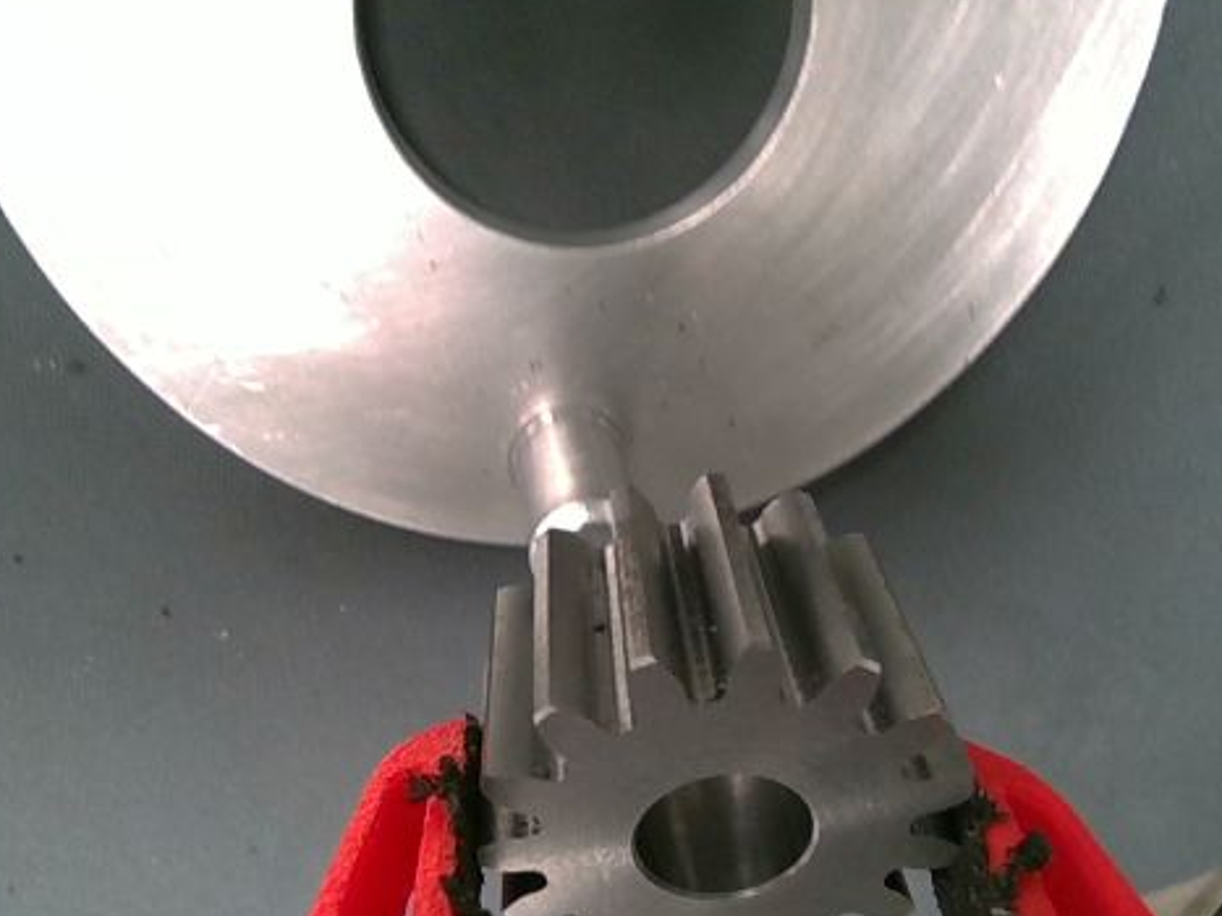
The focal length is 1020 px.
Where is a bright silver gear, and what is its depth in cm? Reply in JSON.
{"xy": [728, 757], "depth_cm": 7.9}
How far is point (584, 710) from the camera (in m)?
0.08
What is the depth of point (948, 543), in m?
0.17
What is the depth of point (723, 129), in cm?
12.4
